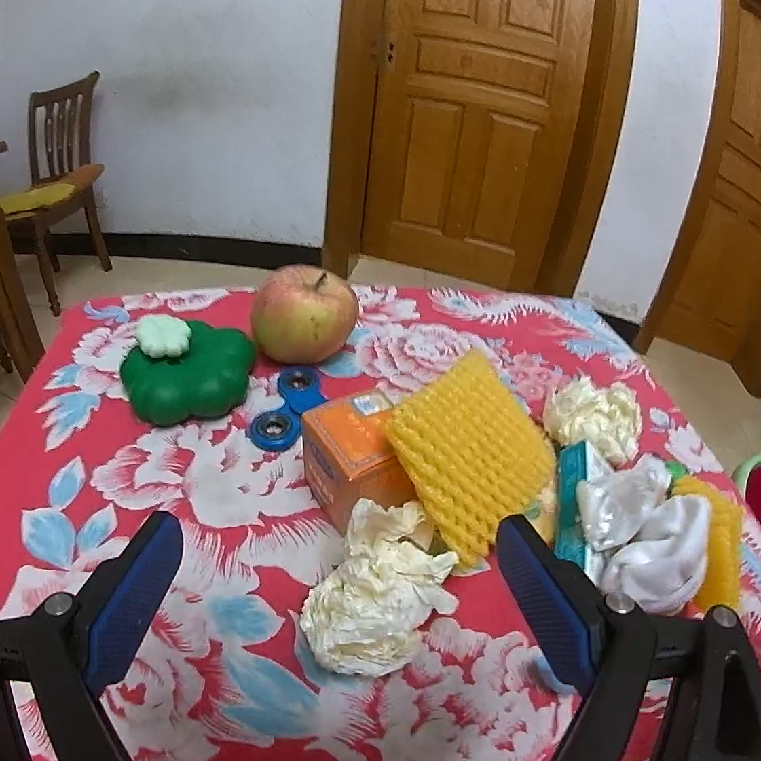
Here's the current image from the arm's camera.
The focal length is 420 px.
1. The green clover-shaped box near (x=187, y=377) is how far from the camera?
approx. 24.6 centimetres
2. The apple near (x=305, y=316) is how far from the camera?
approx. 25.8 centimetres
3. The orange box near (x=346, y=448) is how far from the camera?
approx. 17.7 centimetres
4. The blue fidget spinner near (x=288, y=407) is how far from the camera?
approx. 25.6 centimetres
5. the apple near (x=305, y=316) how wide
approx. 7.2 centimetres
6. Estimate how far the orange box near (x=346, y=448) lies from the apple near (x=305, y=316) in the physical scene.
approx. 11.2 centimetres
